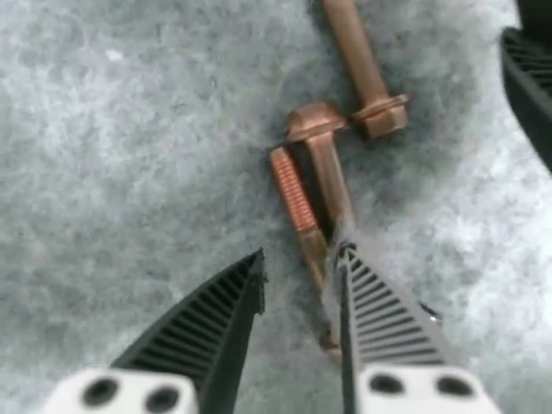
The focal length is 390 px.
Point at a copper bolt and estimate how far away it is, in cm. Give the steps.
Position in the image: (309, 235)
Edges: (278, 148), (324, 276)
Size in pixels = √((324 − 278)² + (276 − 148)²) = 136 px
True size ≈ 4.5 cm
Distance = focal length × true size ÷ size in pixels = 390 × 4.5 ÷ 136 = 12.9 cm
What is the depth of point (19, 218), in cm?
12.4
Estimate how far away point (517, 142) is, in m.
0.139
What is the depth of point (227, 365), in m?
0.095
